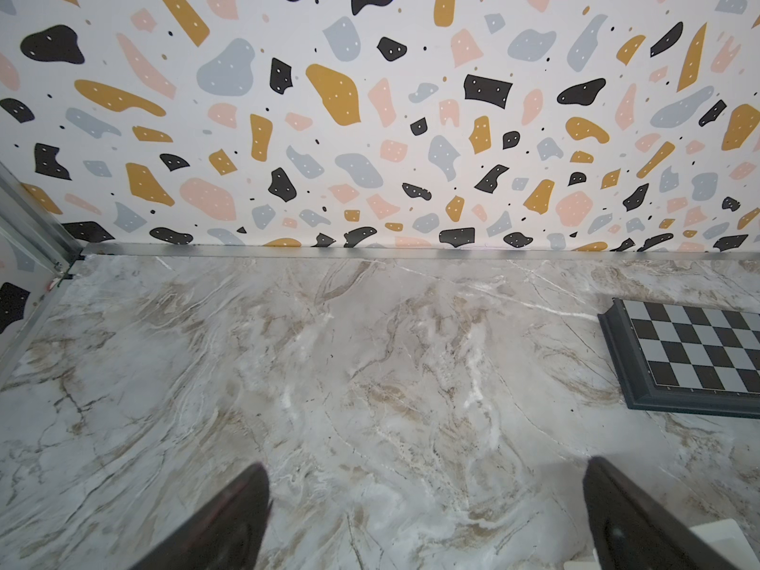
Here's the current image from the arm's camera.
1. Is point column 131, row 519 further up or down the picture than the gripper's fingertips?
down
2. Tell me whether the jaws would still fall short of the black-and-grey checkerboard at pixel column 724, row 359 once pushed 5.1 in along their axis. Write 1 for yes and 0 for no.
1
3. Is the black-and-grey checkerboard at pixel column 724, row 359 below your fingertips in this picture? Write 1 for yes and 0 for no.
0
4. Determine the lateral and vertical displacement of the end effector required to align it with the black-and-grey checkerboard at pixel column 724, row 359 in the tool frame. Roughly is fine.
right 35 cm, then down 15 cm
